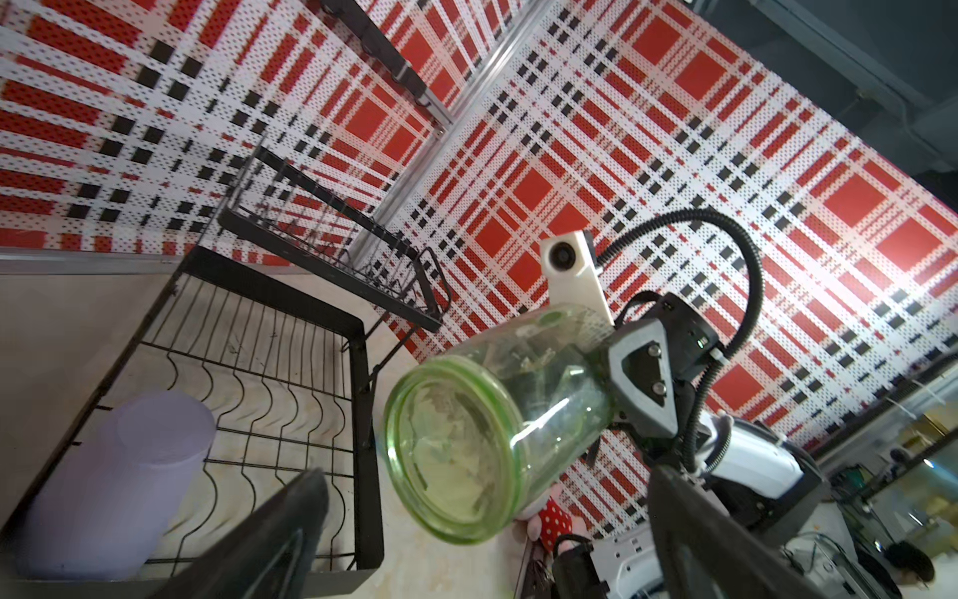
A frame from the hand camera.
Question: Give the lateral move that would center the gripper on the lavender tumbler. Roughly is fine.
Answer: Left 0.24 m

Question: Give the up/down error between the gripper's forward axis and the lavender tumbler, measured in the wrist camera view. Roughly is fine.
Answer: Down 0.12 m

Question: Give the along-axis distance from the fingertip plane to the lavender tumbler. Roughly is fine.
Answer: Around 0.08 m

